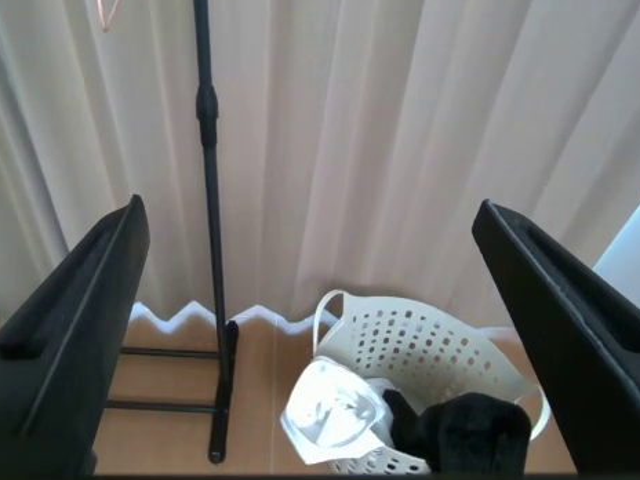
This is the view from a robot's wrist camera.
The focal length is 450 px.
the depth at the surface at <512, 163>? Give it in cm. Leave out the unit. 105.4
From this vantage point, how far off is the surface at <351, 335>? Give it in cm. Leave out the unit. 112.8
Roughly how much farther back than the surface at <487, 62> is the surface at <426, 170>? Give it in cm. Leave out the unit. 16.7
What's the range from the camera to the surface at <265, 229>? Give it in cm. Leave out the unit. 120.9
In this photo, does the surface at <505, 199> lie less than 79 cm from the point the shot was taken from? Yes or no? No.
